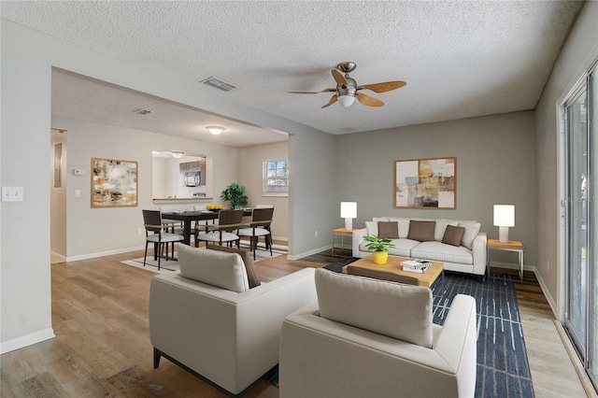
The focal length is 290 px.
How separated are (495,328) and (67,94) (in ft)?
19.1

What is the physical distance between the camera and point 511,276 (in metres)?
4.30

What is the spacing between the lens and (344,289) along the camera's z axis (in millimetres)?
1308

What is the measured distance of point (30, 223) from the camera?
2.41 m

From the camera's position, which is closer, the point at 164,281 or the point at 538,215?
the point at 164,281

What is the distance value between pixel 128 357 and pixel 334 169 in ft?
17.3

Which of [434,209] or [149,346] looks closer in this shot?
[149,346]

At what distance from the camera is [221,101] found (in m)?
4.03

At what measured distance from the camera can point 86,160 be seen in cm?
547

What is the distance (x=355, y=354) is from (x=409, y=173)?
4977 millimetres

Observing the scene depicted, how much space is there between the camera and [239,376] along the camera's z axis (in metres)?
1.58

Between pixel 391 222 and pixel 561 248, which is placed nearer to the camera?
pixel 561 248

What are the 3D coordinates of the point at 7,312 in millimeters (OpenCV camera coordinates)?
(-2277, 888, 2279)

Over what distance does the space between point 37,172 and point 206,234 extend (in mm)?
2796

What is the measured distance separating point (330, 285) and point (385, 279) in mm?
288

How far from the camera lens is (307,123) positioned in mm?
5555

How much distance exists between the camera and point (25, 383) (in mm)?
1878

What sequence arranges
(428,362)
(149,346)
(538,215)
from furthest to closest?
1. (538,215)
2. (149,346)
3. (428,362)

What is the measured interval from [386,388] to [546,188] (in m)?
3.67

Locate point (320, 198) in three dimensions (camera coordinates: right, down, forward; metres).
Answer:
(0.46, -0.01, 6.16)

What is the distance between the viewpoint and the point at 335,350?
1.23m

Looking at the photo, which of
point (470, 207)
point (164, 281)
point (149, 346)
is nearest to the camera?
point (164, 281)

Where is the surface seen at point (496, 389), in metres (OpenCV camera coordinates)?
(1.24, 1.19, 1.82)
